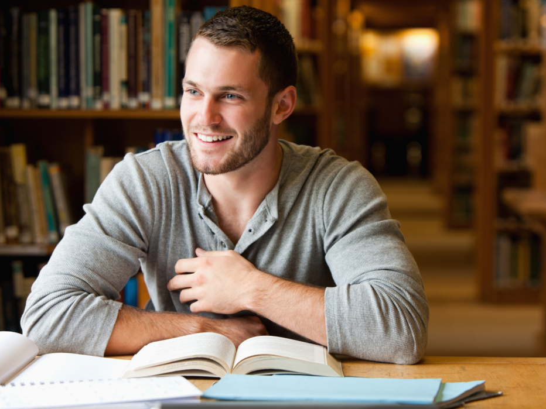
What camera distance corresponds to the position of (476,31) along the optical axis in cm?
605

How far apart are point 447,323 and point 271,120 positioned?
2475mm

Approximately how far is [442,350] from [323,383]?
229 cm

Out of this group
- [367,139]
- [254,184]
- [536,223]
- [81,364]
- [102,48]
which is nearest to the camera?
[81,364]

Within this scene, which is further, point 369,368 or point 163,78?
point 163,78

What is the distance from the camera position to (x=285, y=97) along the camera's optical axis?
1.45m

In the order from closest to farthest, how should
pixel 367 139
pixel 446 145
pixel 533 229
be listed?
1. pixel 533 229
2. pixel 446 145
3. pixel 367 139

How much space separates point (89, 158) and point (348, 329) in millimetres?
1313

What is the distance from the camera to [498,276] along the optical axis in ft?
12.9

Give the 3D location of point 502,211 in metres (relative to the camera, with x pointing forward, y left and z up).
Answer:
(4.27, -1.54, -0.05)

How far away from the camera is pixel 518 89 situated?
4.12 metres

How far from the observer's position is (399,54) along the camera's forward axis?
36.8 feet

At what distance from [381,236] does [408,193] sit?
8215 mm

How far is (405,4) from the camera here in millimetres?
8513

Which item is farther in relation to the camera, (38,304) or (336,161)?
(336,161)

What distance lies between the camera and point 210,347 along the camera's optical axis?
105 cm

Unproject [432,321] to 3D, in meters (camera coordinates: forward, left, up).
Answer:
(3.57, -0.90, -0.66)

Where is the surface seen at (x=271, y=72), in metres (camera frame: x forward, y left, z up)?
(1.36, 0.00, 0.28)

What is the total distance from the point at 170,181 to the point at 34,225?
0.96m

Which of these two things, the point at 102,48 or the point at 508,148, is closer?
the point at 102,48

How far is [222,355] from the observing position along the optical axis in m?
1.05

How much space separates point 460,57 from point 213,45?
17.4ft

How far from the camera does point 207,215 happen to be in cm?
141
